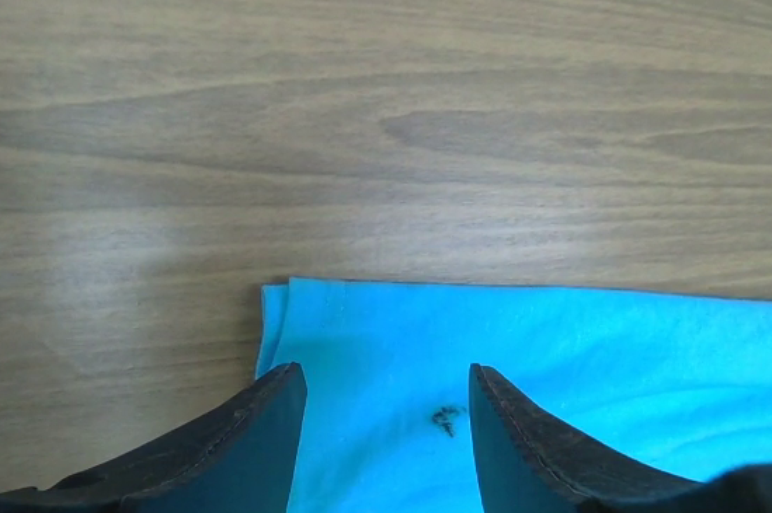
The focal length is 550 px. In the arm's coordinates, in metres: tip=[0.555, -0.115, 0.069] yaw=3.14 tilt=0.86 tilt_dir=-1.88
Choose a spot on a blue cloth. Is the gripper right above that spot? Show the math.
Blue cloth: pixel (703, 387)
Spot straight below the gripper: (350, 352)
Error right in the picture: about 0.154 m
Error up in the picture: about -0.023 m
Picture right, in the arm's axes = (cos(yaw), sin(yaw)) = (cos(3.14), sin(3.14)) = (-1.000, 0.002)
Picture up, in the arm's axes = (-sin(yaw), cos(yaw)) = (-0.002, -1.000)
Move = error right * picture right + error up * picture up = 0.154 * (-1.000, 0.002) + (-0.023) * (-0.002, -1.000) = (-0.154, 0.023) m
Goal = tip + move = (0.555, -0.115) + (-0.154, 0.023) = (0.401, -0.092) m
Distance to move = sqrt((-0.154)^2 + 0.023^2) = 0.156 m
Lined up (within 0.02 m)? 0.156 >= 0.02, so no
